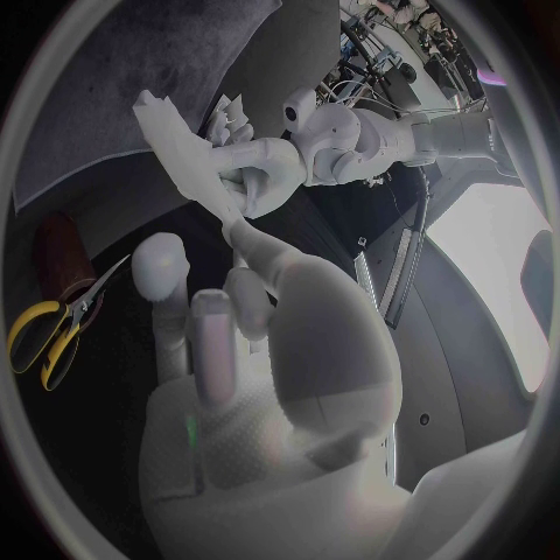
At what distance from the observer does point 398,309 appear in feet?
1.72

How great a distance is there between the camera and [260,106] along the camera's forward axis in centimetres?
33.1

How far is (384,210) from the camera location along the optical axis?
221.6 cm

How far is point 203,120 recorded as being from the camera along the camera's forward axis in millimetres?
227

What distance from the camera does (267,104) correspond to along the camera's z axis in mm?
345

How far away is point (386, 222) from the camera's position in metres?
2.29

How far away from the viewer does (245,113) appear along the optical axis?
0.31m

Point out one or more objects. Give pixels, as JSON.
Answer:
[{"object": "mask", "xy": [181, 153]}]

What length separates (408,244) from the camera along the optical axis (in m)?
0.54
